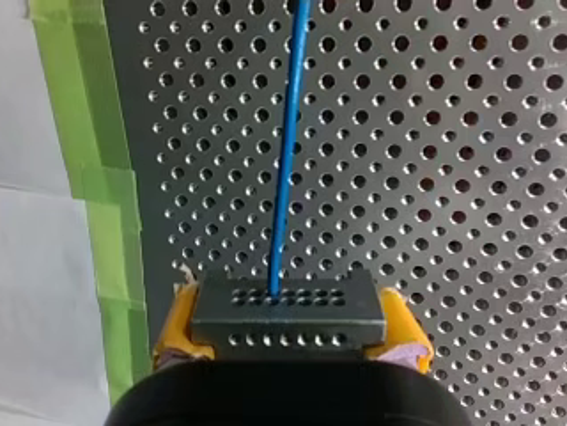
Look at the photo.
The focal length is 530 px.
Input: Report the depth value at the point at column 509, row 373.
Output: ~36.2 centimeters
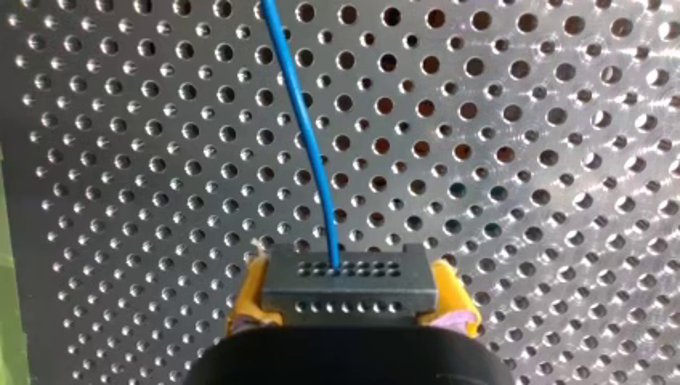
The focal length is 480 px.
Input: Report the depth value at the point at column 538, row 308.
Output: ~26.3 centimeters
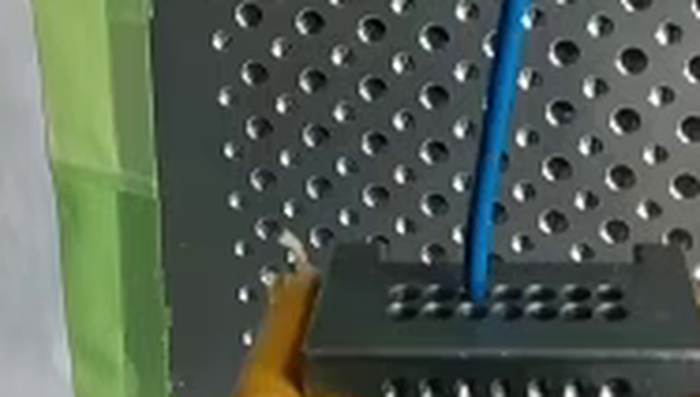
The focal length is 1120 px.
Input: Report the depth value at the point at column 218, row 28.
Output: ~36.4 centimeters
